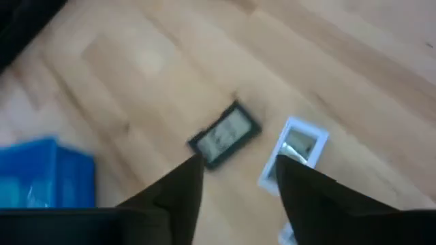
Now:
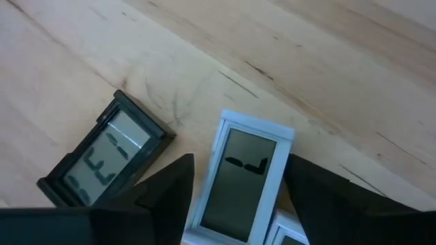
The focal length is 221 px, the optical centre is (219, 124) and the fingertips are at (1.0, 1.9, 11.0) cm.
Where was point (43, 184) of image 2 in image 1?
[187, 144]
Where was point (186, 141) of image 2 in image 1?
[267, 132]
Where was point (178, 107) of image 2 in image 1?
[266, 112]
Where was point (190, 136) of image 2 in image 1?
[270, 129]
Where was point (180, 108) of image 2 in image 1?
[267, 112]
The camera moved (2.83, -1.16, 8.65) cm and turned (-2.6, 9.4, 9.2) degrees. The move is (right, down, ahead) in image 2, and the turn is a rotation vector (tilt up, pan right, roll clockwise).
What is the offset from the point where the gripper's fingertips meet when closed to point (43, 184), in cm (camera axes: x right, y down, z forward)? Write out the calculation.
Same point in image 1: (187, 144)
Lens distortion: small
With the camera's turn undone = (187, 144) rotated by (2.6, -9.4, -9.2) degrees = (152, 142)
Shift in x = 152 - 43 = 109 px
Pixels from centre = 152 - 219 = -67 px
Depth = (focal length * move right - pixels from centre * move ahead) / shift = (221 * 2.83 - (-67) * 8.65) / 109 = (625.43 - (-579.55)) / 109 = 1204.98 / 109 = 11.1 cm
Right of the camera = (x - centre x) * depth / focal length = (43 - 219) * 11.1 / 221 = -8.8 cm
Down from the camera = (y - centre y) * depth / focal length = (184 - 124) * 11.1 / 221 = 3.0 cm
Offset = (right, down, depth) - fingertips = (-8.8, 3.0, 11.1) - (1.0, 1.9, 11.0) = (-9.8, 1.1, 0.1) cm
Between the fingers? no
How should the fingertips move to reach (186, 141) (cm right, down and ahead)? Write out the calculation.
Same point in image 1: (267, 132)
Lens distortion: small
With the camera's turn undone = (267, 132) rotated by (2.6, -9.4, -9.2) degrees = (230, 117)
Shift in x = 230 - 186 = 44 px
Pixels from centre = 230 - 219 = 11 px
Depth = (focal length * move right - pixels from centre * move ahead) / shift = (221 * 2.83 - 11 * 8.65) / 44 = (625.43 - 95.15) / 44 = 530.28 / 44 = 12.1 cm
Right of the camera = (x - centre x) * depth / focal length = (186 - 219) * 12.1 / 221 = -1.8 cm
Down from the camera = (y - centre y) * depth / focal length = (141 - 124) * 12.1 / 221 = 0.9 cm
Offset = (right, down, depth) - fingertips = (-1.8, 0.9, 12.1) - (1.0, 1.9, 11.0) = (-2.8, -1.0, 1.1) cm
Between the fingers? maybe
